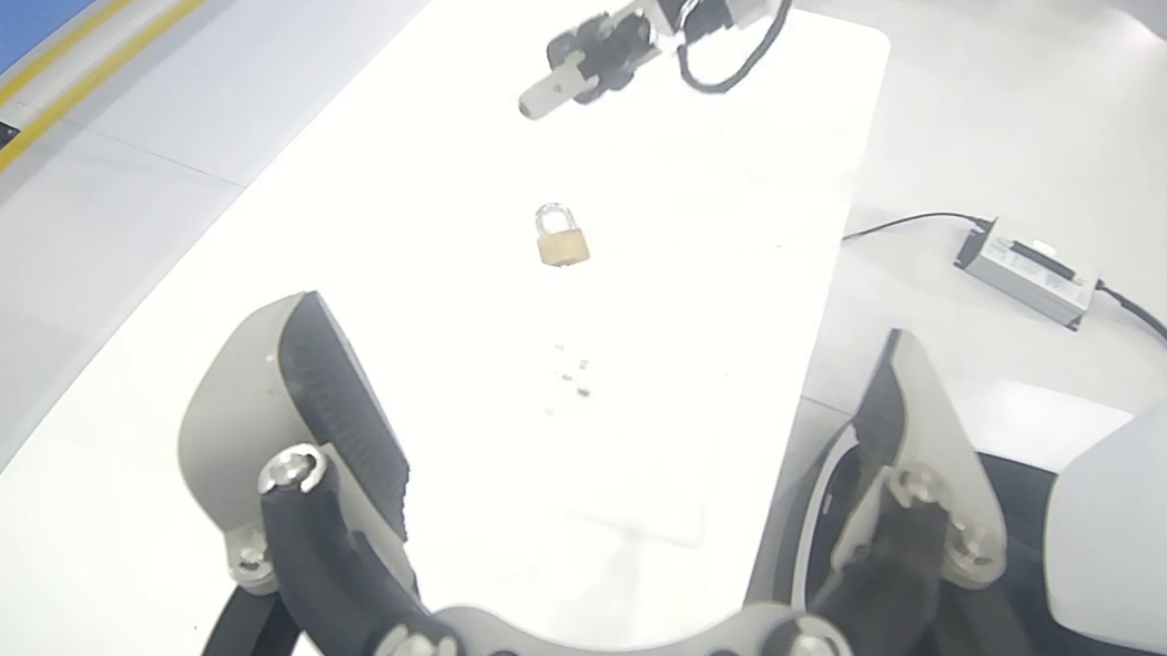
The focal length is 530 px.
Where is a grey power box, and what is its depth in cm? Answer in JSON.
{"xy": [1023, 268], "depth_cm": 112.7}
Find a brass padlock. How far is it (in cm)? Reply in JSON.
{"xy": [560, 248], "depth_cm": 50.3}
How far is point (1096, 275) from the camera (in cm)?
111.9
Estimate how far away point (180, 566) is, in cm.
36.6
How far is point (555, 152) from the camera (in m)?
0.569
